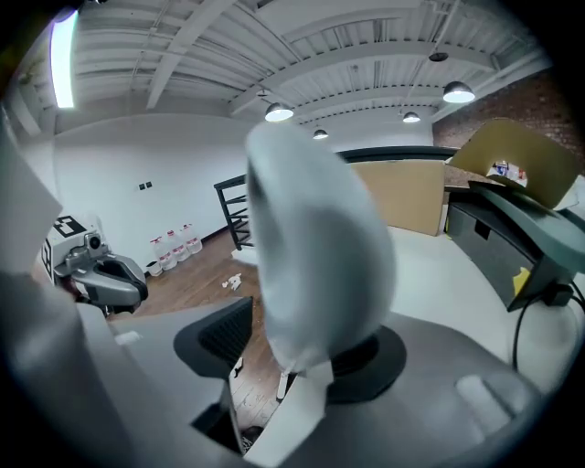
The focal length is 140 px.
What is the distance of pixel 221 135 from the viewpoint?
2.649 m

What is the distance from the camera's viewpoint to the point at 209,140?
2.434 meters

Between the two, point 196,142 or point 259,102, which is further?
point 259,102

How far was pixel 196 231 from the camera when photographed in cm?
235.1

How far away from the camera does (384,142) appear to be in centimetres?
409.2

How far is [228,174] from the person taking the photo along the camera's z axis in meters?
2.984

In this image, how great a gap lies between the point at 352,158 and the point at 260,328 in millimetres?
1274

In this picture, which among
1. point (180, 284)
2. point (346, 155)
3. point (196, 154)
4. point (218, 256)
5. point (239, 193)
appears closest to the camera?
point (346, 155)

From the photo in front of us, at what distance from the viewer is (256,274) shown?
1418mm

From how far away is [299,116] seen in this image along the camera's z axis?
12.319 ft

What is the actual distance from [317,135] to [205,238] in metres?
4.513

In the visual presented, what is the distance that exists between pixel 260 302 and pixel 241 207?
2.842 metres

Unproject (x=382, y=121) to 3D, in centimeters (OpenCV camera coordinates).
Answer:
(348.8, -406.1, 376.5)

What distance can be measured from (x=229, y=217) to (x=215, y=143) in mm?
2229

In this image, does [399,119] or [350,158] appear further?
[399,119]

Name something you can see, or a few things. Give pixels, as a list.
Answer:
- white handle (315,248)

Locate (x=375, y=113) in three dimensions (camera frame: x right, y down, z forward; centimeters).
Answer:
(323.6, -436.3, 376.5)

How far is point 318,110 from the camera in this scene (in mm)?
3362
